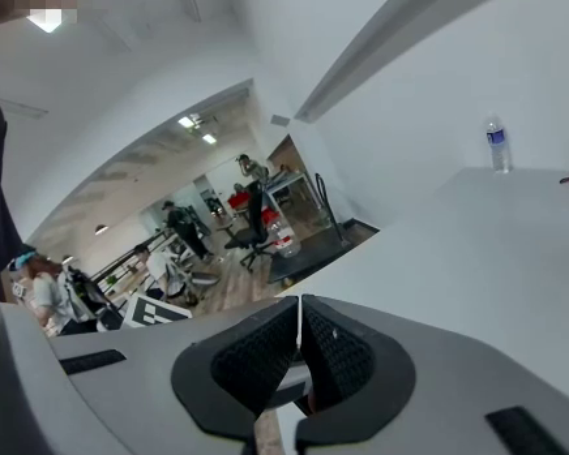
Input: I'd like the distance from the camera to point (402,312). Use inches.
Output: 13.5 in.
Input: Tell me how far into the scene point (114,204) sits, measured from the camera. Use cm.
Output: 387.0 cm.
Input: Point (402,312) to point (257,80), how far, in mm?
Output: 2152 mm.
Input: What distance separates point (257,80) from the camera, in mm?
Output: 1642 mm.
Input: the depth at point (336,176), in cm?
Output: 198.8 cm.
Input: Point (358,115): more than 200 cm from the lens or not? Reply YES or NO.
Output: NO.
